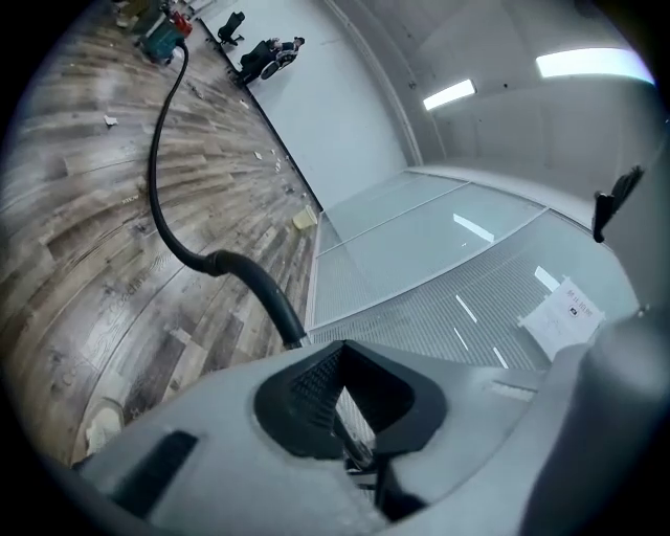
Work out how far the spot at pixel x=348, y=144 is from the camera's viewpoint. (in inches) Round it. 120 in
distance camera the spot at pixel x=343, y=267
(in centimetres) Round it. 155 cm
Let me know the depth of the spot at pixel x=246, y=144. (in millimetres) 1451 mm
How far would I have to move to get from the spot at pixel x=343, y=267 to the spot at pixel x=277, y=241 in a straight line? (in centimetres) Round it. 67 cm
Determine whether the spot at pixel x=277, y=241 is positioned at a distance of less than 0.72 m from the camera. no
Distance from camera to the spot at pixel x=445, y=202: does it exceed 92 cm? yes
